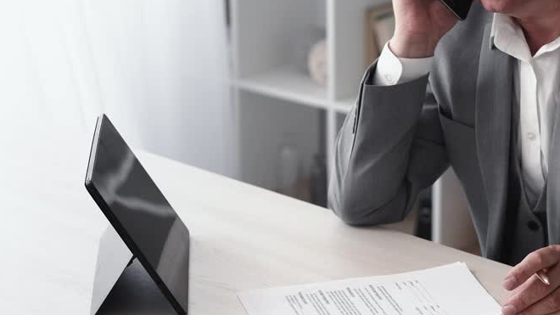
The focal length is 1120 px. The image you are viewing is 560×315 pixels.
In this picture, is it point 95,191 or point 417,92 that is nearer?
point 95,191

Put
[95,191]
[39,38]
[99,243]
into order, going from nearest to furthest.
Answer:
[95,191]
[99,243]
[39,38]

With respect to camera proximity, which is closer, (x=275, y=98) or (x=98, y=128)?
(x=98, y=128)

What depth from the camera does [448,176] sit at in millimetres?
3142

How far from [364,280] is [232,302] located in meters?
0.19

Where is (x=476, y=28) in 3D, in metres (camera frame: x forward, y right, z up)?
(1.91, 0.34, 0.22)

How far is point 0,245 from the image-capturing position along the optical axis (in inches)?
69.6

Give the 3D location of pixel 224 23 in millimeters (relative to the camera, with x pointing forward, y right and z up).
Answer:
(3651, -182, 440)

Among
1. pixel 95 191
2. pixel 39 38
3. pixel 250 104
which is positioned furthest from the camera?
pixel 250 104

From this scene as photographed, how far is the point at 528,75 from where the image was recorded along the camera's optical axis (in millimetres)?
1847

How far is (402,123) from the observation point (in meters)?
1.82

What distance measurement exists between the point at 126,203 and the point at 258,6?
2145mm

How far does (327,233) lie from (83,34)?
1638 mm

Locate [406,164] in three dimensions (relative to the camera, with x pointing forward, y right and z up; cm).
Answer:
(189, 21, -1)

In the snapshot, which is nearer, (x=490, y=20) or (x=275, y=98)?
(x=490, y=20)

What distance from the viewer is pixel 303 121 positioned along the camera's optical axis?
13.1 feet

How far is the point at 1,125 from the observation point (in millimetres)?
3061

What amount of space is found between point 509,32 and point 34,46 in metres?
1.68

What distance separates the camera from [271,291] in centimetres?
159

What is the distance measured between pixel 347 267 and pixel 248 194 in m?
0.35

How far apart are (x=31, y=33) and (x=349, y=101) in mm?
960

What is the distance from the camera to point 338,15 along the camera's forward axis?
3306 mm

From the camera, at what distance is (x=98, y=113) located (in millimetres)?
3283
